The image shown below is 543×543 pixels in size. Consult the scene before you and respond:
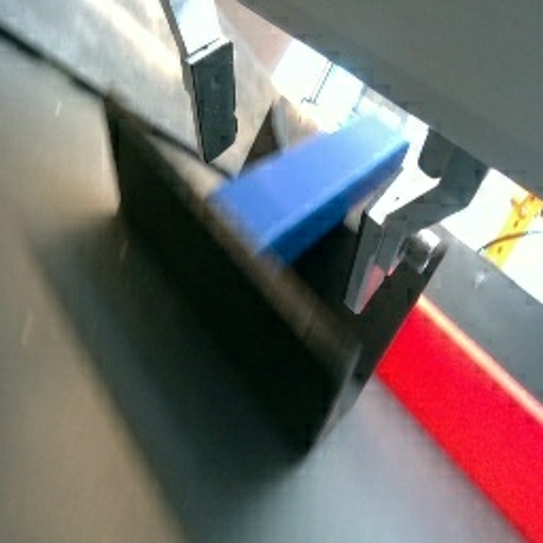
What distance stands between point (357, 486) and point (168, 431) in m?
0.07

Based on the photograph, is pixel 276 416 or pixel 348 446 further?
pixel 348 446

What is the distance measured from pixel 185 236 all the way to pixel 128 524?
6.9cm

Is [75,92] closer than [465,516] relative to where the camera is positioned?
No

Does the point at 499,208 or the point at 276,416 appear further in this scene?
the point at 499,208

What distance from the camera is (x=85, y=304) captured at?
9.5 centimetres

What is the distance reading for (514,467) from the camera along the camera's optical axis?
195mm

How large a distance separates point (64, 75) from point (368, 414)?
300 millimetres

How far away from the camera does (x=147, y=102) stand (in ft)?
1.12

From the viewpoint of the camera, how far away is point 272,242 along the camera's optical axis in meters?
0.13

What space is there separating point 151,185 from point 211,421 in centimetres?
6.6

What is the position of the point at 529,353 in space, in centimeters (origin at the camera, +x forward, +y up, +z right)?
(48.2, -9.0, 38.8)

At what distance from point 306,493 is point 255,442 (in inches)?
0.75

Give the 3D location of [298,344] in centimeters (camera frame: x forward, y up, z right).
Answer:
(8.8, -1.5, 0.9)

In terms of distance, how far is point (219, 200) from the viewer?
0.13 m

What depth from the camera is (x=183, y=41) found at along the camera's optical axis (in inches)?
5.26

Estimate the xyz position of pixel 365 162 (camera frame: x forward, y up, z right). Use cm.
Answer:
(17.5, 4.3, 5.3)

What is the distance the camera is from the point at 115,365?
0.282 feet

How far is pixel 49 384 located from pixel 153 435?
0.02m

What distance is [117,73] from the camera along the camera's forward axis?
1.022 feet

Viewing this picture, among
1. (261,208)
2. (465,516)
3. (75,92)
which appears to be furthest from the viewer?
(75,92)

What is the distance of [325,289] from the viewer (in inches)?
7.20

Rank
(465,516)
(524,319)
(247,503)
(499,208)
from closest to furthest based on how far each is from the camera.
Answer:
(247,503) → (465,516) → (524,319) → (499,208)
